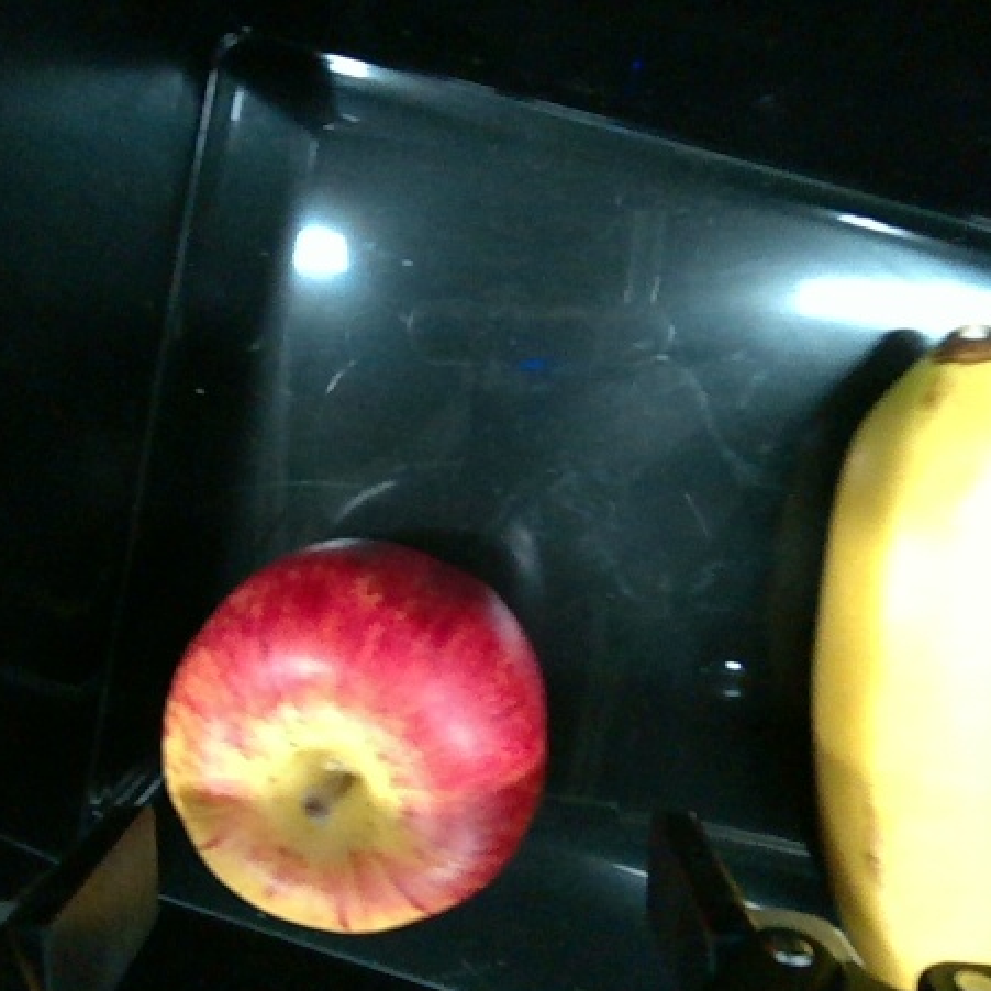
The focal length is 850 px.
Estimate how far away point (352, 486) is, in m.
0.203
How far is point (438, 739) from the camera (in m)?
0.143
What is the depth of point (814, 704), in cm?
18.1
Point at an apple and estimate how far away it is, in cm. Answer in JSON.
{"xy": [354, 735], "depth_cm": 14.4}
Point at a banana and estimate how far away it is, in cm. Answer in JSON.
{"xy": [930, 702], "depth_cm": 15.8}
